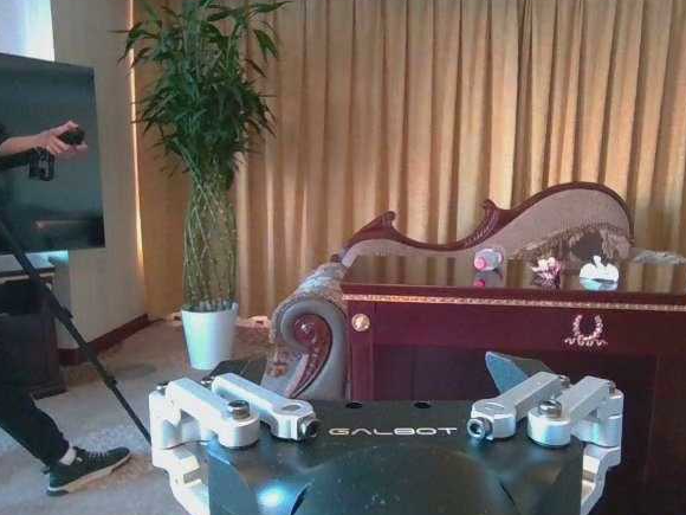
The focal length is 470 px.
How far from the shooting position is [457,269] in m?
1.327

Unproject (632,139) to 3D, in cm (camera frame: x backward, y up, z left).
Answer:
(-302.7, 79.0, -192.8)

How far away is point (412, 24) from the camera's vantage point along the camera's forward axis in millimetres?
3038

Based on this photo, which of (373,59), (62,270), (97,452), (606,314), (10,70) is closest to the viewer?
(606,314)

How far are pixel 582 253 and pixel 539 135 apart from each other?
1.096 meters

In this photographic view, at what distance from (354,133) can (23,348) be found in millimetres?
2260

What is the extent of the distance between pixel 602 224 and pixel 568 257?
26.0 cm

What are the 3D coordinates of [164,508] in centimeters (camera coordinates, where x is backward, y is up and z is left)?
(-155.3, -82.9, 58.8)

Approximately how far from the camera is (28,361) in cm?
229.0

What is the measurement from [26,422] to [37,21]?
6.919 feet

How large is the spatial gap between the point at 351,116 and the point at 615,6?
1834 mm

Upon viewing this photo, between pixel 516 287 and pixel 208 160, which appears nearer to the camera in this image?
pixel 516 287

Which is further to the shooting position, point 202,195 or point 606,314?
point 202,195

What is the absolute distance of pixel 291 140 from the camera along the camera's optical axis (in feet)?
10.597

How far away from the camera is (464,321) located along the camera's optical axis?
112.2 cm

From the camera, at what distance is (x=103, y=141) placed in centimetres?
296.1

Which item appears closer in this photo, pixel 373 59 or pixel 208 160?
pixel 208 160

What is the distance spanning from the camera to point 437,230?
126.64 inches

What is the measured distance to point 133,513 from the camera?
153.5 centimetres

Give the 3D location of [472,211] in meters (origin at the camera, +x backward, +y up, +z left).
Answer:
(-3.154, 0.317, -0.885)

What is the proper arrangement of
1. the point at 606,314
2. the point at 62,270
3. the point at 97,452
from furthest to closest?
the point at 62,270 → the point at 97,452 → the point at 606,314

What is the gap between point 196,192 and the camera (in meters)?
2.599

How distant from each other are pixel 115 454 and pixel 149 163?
216.8 cm
